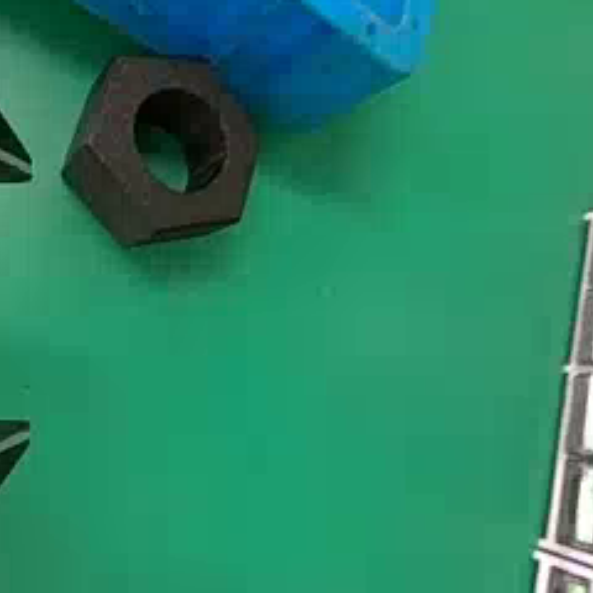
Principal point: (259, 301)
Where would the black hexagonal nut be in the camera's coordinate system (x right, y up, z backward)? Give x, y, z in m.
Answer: (-0.049, 0.102, -0.259)
